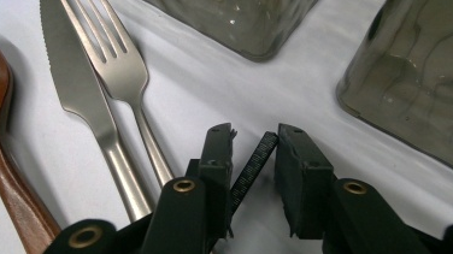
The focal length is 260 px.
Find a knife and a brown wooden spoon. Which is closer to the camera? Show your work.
Knife: at (80, 90), depth ≈ 12.7 cm
Brown wooden spoon: at (36, 226), depth ≈ 10.3 cm
Compare the depths: 10.3 < 12.7
Closer to the camera: brown wooden spoon
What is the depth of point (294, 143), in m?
0.075
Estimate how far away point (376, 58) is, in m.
0.085
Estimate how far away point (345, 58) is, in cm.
12.6
